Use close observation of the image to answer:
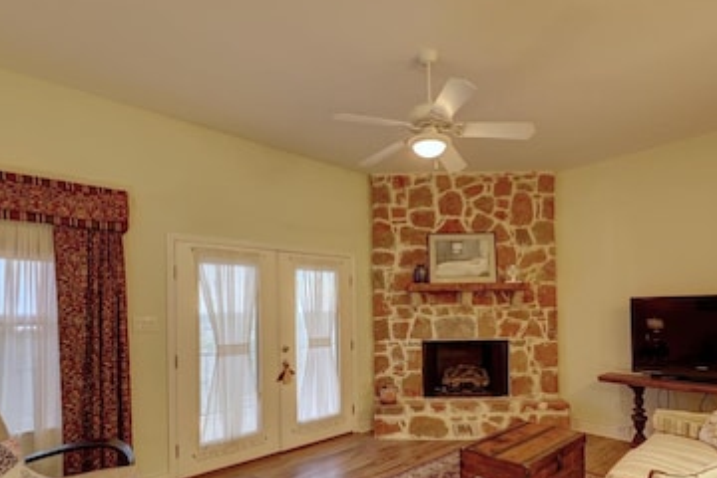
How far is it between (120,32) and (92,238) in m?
1.34

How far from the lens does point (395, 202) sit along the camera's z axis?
4.97 metres

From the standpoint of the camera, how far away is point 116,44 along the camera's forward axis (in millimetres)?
2841

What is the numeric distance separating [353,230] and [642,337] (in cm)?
308

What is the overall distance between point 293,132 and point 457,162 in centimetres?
164

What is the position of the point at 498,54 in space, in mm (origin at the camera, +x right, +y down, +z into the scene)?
(858, -1049, 2740)

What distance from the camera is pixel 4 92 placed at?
3138 mm

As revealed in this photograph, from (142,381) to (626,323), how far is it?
4427mm

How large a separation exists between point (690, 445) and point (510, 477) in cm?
129

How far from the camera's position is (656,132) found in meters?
3.85

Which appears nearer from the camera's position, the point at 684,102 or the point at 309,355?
the point at 684,102

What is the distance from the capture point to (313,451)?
4022mm

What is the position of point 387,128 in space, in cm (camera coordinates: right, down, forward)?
(28, -86, 383)

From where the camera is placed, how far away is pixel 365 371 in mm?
4731

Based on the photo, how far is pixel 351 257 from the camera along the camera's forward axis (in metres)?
4.80

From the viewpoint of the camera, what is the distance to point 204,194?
12.7 feet

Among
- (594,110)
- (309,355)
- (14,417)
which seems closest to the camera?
(14,417)

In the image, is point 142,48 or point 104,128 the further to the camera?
point 104,128

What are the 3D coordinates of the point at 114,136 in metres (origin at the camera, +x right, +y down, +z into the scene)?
(-1.72, -0.67, 3.51)

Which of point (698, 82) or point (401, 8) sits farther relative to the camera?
point (698, 82)

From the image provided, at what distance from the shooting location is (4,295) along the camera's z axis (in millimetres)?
2934

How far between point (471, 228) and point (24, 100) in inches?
150

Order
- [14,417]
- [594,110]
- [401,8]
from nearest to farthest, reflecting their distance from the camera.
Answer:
[401,8], [14,417], [594,110]
